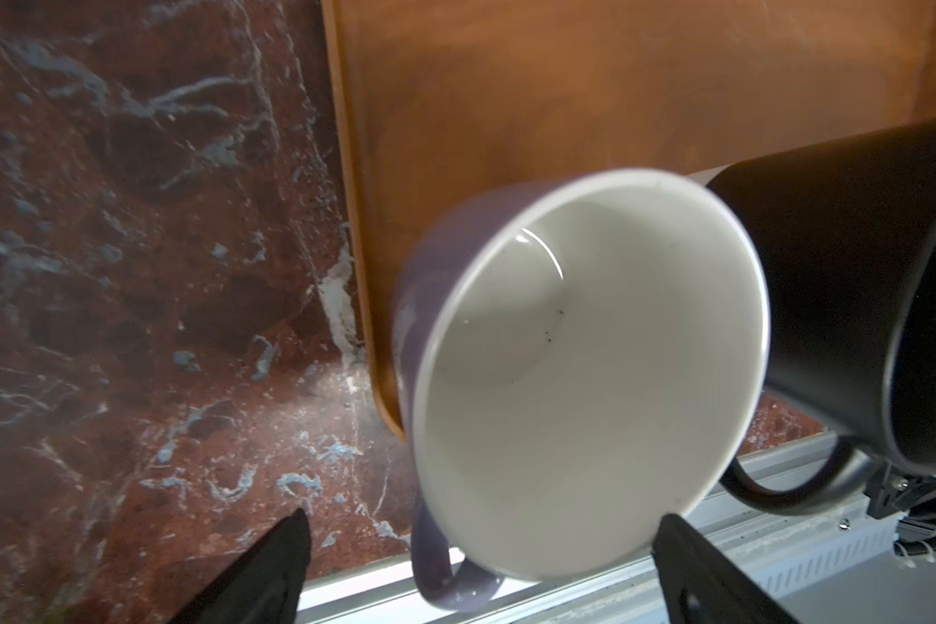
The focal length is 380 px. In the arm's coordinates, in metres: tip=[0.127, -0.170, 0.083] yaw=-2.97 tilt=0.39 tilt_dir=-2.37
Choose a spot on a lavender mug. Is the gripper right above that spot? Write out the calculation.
Lavender mug: at (517, 332)
Spot straight below the gripper: (477, 541)
Gap right in the image ≈ 0.040 m
Gap up in the image ≈ 0.029 m
Image right, in the arm's axes = (cos(yaw), sin(yaw)) = (cos(-2.97), sin(-2.97)) = (-0.985, -0.171)
Image up, in the arm's axes = (-sin(yaw), cos(yaw)) = (0.171, -0.985)
Move = gap right * image right + gap up * image up = 0.040 * (-0.985, -0.171) + 0.029 * (0.171, -0.985) = (-0.034, -0.035) m
Goal = tip + move = (0.127, -0.170) + (-0.034, -0.035) = (0.093, -0.205) m
Distance to move = sqrt((-0.034)^2 + (-0.035)^2) = 0.049 m
Lined up (within 0.02 m)? 0.049 >= 0.02, so no
